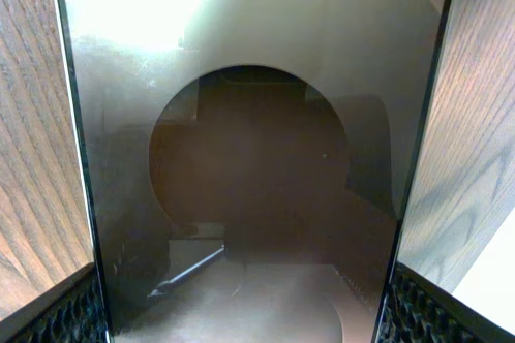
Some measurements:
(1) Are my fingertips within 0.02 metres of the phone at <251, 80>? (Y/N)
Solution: N
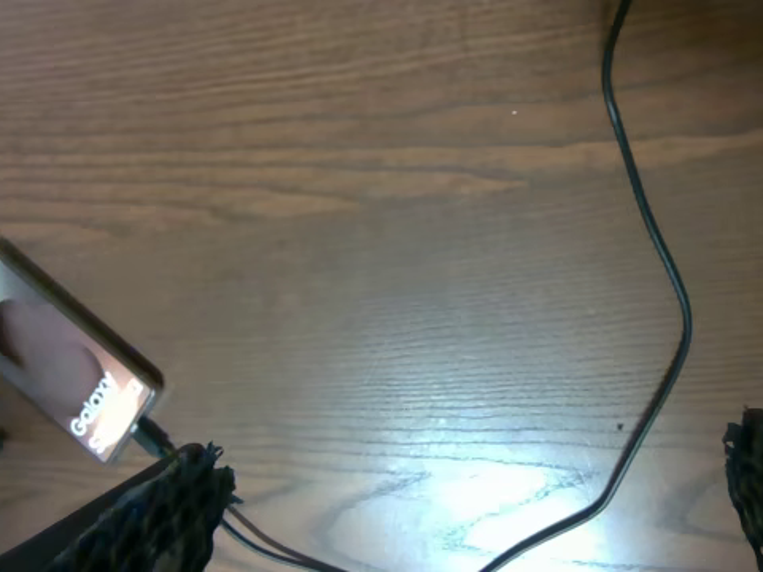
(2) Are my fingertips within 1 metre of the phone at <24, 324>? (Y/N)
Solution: Y
